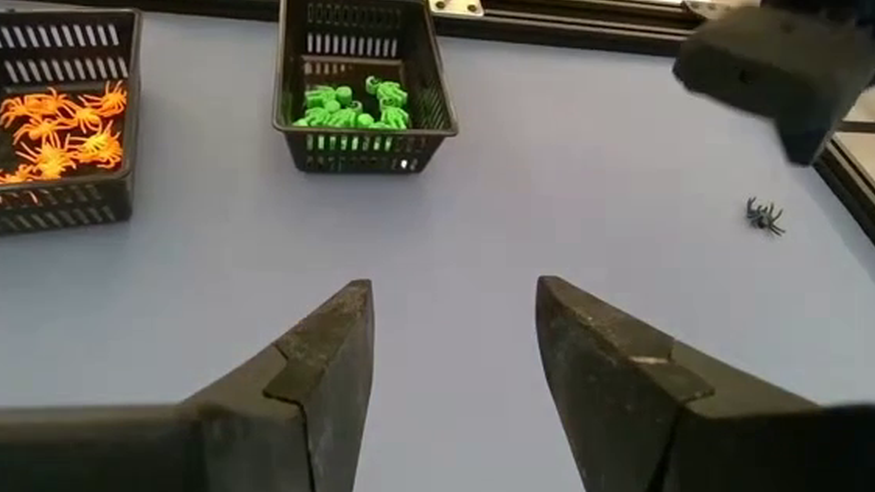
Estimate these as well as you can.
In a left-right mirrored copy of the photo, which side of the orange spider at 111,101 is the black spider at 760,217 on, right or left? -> left
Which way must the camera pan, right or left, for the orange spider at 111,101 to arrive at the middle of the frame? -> left
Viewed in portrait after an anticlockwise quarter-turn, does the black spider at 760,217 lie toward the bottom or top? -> top
